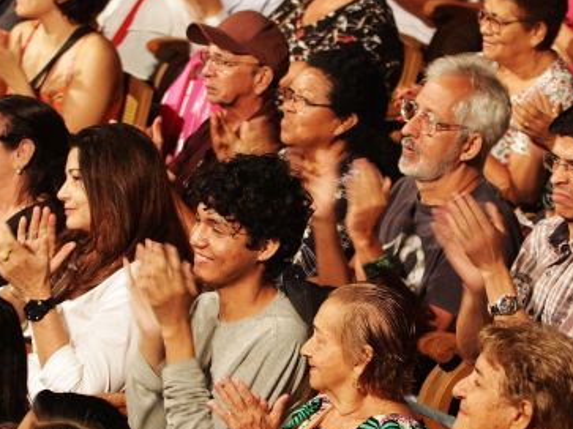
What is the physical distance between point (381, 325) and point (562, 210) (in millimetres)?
1586

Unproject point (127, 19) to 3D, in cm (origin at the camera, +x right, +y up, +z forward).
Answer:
(-61, 75, 1319)

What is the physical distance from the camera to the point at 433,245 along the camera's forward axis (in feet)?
30.2

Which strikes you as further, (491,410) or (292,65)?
(292,65)

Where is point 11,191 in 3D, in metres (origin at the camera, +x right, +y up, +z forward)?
(-0.77, 0.06, 9.68)

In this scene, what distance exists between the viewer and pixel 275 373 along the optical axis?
7612 millimetres

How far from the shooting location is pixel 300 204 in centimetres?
808

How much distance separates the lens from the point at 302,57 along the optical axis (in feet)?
36.6

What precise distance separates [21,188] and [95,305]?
45.4 inches

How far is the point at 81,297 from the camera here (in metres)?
8.70

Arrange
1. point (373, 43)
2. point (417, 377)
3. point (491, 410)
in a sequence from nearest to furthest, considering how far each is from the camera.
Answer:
point (491, 410)
point (417, 377)
point (373, 43)

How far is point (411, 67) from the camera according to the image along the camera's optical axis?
38.1 feet

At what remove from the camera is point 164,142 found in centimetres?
1170

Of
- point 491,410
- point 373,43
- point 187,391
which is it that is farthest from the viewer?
point 373,43

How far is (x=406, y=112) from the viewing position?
9815mm

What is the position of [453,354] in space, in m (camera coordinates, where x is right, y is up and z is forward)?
(0.40, -0.33, 8.21)

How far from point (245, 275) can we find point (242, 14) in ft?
10.0

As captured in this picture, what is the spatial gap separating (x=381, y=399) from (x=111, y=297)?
1813 mm

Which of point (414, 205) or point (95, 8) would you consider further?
point (95, 8)

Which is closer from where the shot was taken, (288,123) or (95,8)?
(288,123)

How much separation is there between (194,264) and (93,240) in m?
0.94

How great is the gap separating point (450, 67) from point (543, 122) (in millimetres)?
442

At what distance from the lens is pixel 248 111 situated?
10604mm
